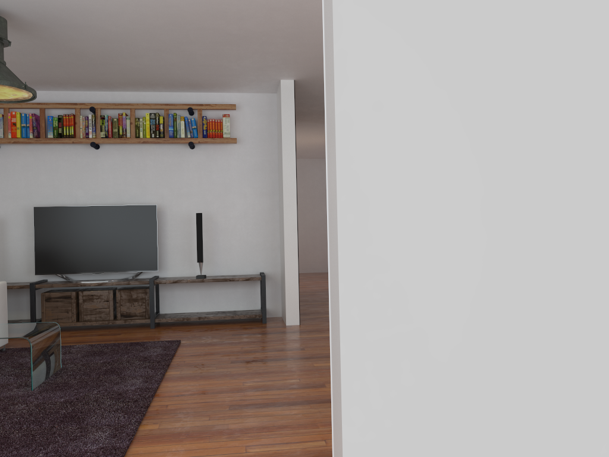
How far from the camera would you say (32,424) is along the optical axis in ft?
8.85

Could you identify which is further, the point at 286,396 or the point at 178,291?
the point at 178,291

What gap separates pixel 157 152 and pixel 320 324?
8.40 feet

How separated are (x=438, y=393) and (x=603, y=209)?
1.54ft

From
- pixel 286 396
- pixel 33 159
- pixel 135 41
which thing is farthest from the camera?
pixel 33 159

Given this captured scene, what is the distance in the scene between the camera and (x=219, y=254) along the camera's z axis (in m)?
5.83

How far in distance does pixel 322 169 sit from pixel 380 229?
10758 millimetres

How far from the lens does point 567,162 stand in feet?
3.27

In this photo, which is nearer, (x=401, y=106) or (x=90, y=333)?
(x=401, y=106)

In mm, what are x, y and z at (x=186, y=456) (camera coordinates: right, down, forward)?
(-519, 1002, 2318)

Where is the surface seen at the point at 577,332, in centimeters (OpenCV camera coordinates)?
(52, 20, 100)

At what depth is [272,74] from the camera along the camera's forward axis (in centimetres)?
519

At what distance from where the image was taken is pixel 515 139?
982 mm

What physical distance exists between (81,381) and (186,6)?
2592 mm

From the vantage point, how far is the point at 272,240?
19.4ft

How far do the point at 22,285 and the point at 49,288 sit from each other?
1.24 ft

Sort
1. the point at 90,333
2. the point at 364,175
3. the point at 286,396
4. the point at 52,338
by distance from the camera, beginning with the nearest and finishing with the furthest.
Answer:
the point at 364,175 < the point at 286,396 < the point at 52,338 < the point at 90,333

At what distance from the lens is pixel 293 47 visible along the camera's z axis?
4418 millimetres

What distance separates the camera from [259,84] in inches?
218

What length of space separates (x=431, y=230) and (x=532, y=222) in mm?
197

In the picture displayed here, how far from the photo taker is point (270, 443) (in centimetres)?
244

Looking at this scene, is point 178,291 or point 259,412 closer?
point 259,412

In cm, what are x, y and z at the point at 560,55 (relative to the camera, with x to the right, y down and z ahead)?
(48, -33, 99)
